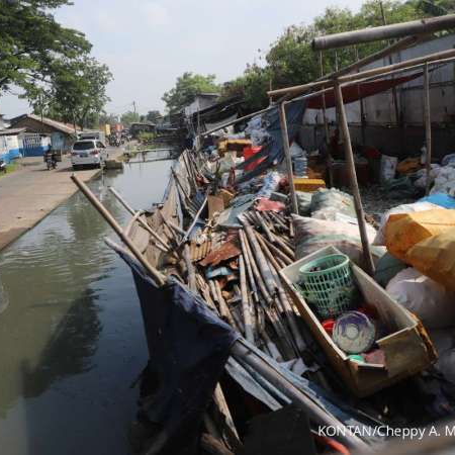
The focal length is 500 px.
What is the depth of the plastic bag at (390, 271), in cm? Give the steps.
Opposite edges: (377, 281), (401, 259)
Actual size ≈ 27.0 cm
Apparent size = sqrt((401 - 377)^2 + (281 - 259)^2) = 33 px
Depth = focal length * actual size / apparent size = 500 * 27.0 / 33 = 409.1 cm
